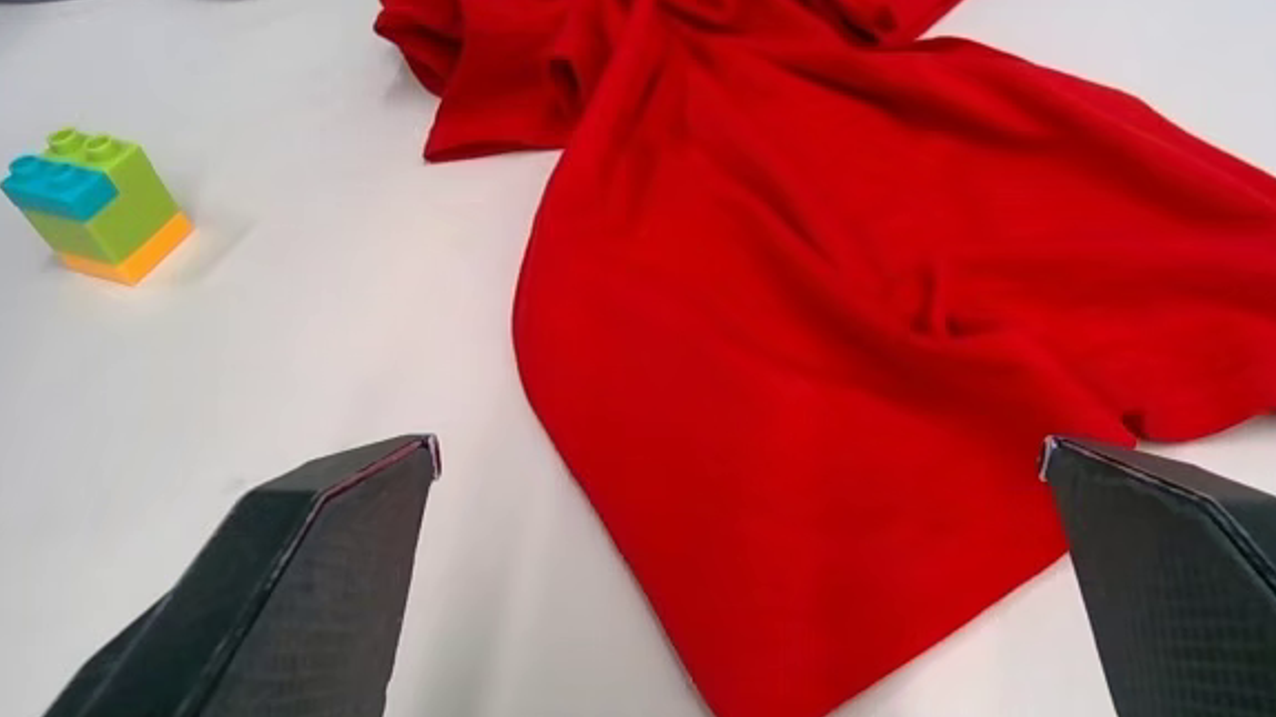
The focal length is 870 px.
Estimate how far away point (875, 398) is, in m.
0.233
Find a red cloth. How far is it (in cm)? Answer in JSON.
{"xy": [846, 258], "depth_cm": 26.6}
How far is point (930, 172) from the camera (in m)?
0.297
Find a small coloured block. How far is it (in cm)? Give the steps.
Location: (72, 192)
Opposite edges: (4, 178), (110, 200)
Size in the image = √((110 − 4)² + (200 − 178)²) = 108 px
Actual size ≈ 3.2 cm
Distance = focal length × actual size ÷ size in the image = 870 × 3.2 ÷ 108 = 25.8 cm
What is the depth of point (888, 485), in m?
0.215
